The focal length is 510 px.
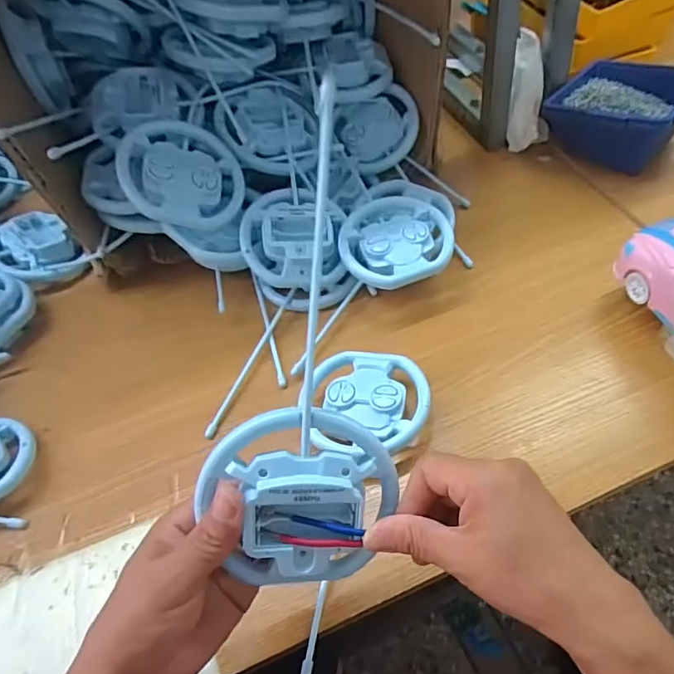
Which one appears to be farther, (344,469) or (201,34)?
(201,34)

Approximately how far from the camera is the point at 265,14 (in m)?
0.571

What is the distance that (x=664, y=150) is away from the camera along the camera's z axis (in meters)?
0.602

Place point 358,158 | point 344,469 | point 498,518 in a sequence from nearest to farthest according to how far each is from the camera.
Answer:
point 498,518 → point 344,469 → point 358,158

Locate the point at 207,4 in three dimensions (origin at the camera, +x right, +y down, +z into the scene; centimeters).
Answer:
(-11.0, -29.5, 56.2)

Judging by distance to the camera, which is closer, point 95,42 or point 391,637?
point 95,42

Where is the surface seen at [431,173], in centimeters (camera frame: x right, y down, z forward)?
(11.2, -17.5, 61.0)

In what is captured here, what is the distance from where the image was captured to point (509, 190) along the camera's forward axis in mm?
599

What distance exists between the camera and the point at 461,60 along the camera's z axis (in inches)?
31.12

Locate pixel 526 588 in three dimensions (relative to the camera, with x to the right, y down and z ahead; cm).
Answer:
(8.5, 11.3, 20.4)

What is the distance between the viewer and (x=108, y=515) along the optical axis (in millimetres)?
432

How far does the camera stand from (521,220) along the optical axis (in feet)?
1.853

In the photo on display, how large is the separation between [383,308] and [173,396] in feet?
0.710

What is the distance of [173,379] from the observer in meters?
0.522

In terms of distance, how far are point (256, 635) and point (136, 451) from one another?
20.4 cm

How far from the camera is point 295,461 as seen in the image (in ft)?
0.834

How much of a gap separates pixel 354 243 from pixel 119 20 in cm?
30.6

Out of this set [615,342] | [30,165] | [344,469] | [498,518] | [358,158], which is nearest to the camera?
[498,518]

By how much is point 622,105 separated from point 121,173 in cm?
51.9

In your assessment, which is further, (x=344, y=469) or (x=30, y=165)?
(x=30, y=165)

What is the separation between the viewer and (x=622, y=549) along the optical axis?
0.941 metres

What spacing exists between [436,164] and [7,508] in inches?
21.83

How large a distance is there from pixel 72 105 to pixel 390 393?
0.483 meters
